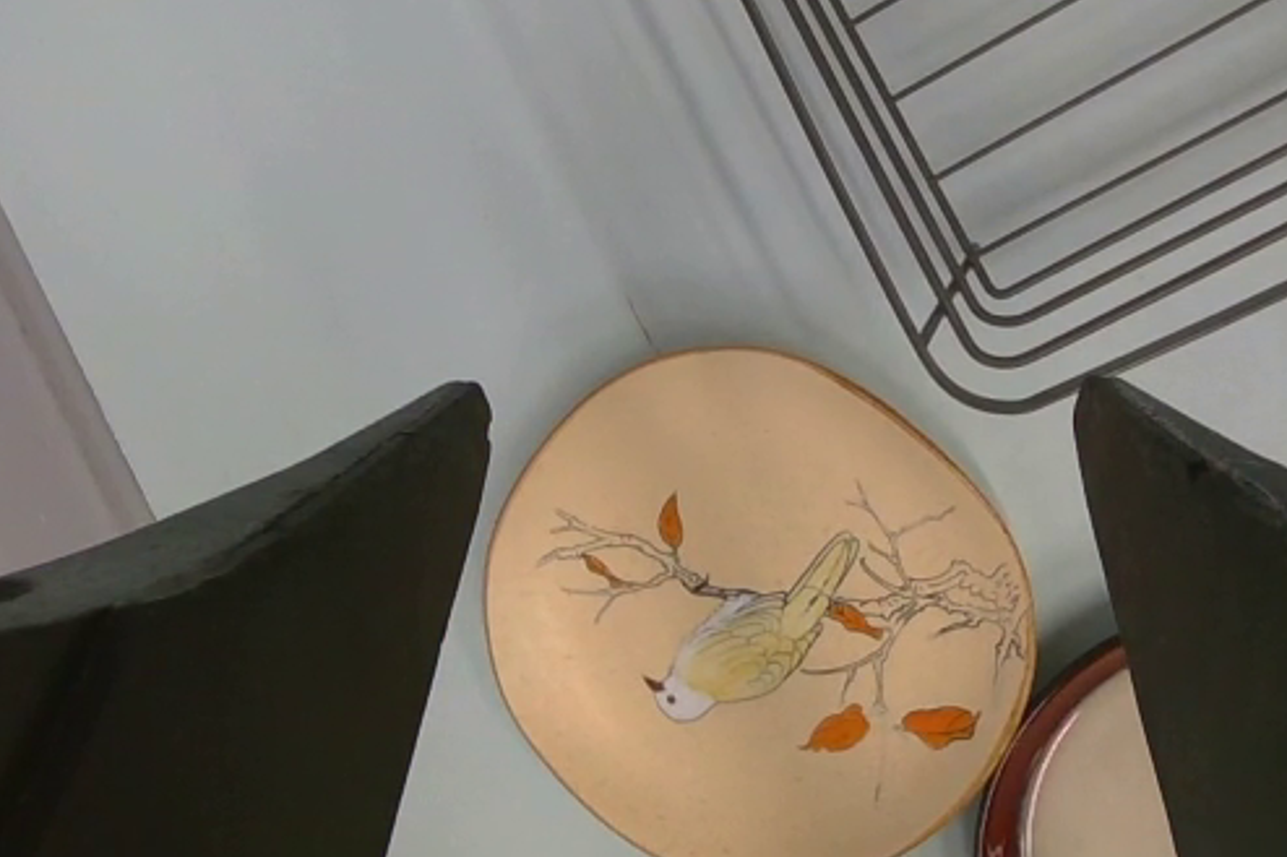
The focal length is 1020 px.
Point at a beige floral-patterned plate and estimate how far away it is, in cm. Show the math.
Location: (762, 605)
Endpoints: (560, 426), (949, 815)
Apparent span = √((949 - 560)² + (815 - 426)²) = 550 px
Actual span ≈ 20.1 cm
Depth = focal length × actual span / apparent span = 1020 × 20.1 / 550 = 37.3 cm
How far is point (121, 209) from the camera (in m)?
0.431
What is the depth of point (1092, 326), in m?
0.360
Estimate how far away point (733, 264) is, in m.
0.384
